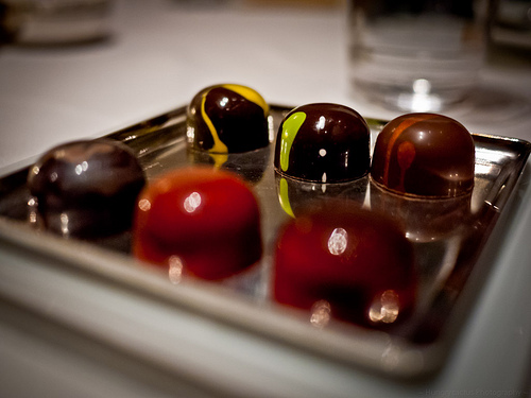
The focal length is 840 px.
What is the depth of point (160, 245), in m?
0.198
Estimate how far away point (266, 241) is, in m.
0.206
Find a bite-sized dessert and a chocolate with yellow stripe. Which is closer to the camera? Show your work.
Bite-sized dessert: pixel (345, 266), depth ≈ 18.5 cm
Chocolate with yellow stripe: pixel (227, 120), depth ≈ 25.8 cm
Comparison: 18.5 < 25.8
Closer to the camera: bite-sized dessert
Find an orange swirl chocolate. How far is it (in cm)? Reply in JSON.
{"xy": [424, 156], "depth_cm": 22.8}
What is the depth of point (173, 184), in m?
0.205
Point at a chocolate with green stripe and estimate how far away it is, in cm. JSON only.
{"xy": [323, 143], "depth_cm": 23.7}
